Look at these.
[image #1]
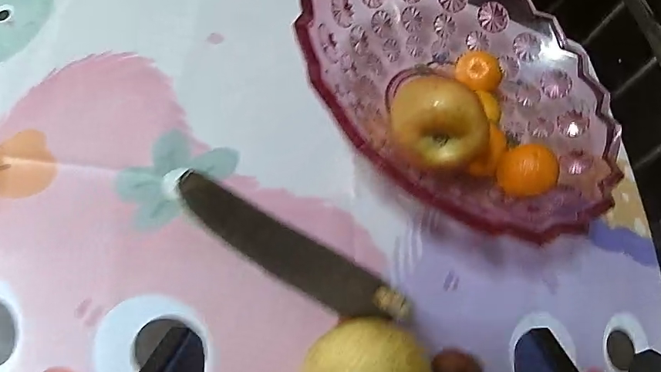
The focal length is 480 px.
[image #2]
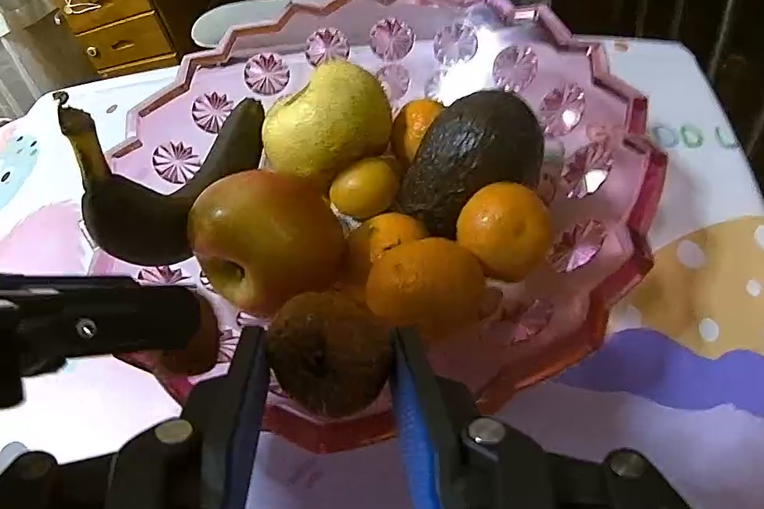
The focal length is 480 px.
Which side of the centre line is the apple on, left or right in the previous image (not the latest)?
Right

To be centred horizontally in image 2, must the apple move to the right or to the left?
Right

